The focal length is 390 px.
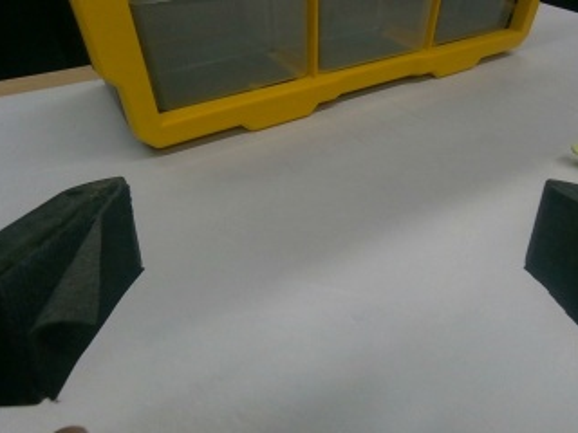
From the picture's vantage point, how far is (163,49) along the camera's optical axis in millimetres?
239

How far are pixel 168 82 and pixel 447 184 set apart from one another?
187 millimetres

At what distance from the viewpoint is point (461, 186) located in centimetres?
23.8

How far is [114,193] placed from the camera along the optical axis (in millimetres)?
83

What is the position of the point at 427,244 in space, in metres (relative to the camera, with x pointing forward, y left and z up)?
(0.201, -0.073, -0.015)

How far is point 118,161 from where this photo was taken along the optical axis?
26.7cm

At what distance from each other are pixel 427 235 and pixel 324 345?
3.41 inches

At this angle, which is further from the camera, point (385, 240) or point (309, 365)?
point (385, 240)

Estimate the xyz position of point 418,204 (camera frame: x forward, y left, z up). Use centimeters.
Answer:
(22.6, -7.6, 0.7)

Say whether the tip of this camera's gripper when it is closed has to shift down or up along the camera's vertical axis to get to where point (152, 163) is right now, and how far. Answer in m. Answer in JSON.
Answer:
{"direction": "up", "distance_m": 0.031}

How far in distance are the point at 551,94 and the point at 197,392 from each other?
36.8 cm

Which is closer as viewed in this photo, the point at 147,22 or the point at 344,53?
the point at 147,22

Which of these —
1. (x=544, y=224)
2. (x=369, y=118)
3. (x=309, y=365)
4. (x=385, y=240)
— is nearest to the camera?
(x=544, y=224)

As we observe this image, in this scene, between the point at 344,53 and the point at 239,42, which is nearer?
the point at 239,42

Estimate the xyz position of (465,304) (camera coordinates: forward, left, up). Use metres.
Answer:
(0.173, -0.080, -0.040)

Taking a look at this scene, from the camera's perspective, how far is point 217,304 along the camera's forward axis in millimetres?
179

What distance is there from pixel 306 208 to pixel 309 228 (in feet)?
0.06

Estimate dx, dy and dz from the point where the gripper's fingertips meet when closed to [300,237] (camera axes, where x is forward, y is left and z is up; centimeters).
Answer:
(10.2, 0.5, -1.6)

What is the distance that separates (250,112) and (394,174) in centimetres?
11.1

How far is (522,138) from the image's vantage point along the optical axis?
27.9 centimetres

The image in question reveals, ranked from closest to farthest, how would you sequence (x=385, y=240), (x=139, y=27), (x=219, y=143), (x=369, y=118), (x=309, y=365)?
(x=309, y=365) → (x=385, y=240) → (x=139, y=27) → (x=219, y=143) → (x=369, y=118)

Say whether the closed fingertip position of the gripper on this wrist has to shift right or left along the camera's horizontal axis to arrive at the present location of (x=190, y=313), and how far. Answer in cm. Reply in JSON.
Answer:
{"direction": "left", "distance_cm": 5.5}

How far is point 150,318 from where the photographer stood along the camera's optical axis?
174 mm

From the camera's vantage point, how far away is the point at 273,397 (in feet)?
0.48

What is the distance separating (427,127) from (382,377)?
20.7cm

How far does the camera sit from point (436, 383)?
0.482 ft

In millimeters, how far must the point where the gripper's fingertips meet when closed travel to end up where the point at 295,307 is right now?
82
